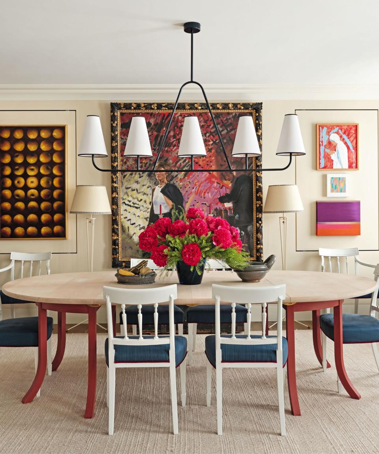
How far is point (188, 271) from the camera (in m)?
3.061
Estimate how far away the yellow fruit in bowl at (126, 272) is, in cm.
308.0
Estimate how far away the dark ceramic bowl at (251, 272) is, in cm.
306.8
